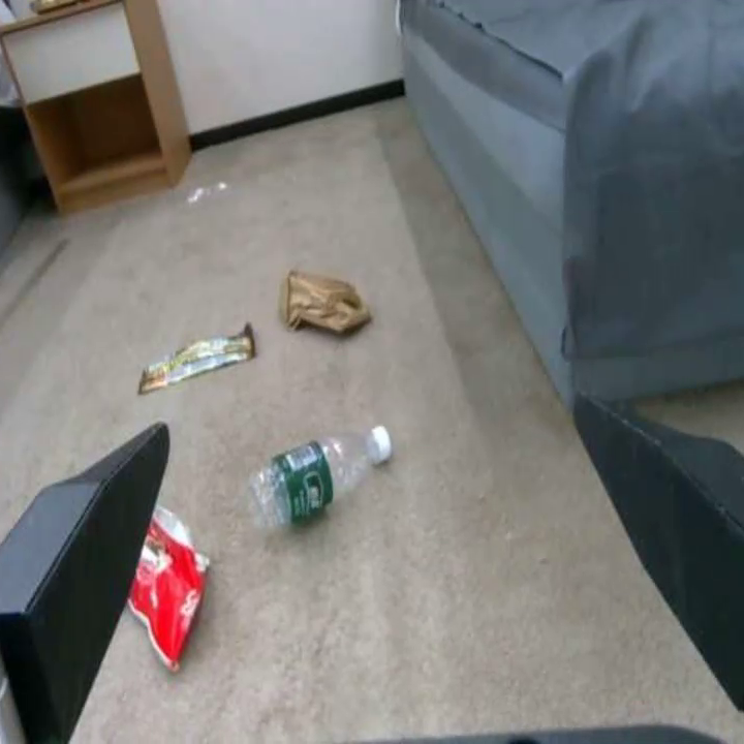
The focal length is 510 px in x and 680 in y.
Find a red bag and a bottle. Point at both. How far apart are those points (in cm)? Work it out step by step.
Red bag: pixel (164, 583), depth ≈ 52.4 cm
Bottle: pixel (313, 481), depth ≈ 56.6 cm
Offset in the image plane ≈ 16.8 cm
Depth offset = 56.6 − 52.4 = 4.2 cm
Straight-line distance = √(offset in the image plane² + depth offset²) = √(16.8² + 4.2²) = 17.3 cm
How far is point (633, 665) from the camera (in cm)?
42.4
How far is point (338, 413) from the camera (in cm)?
72.2
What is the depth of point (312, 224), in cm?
121.5
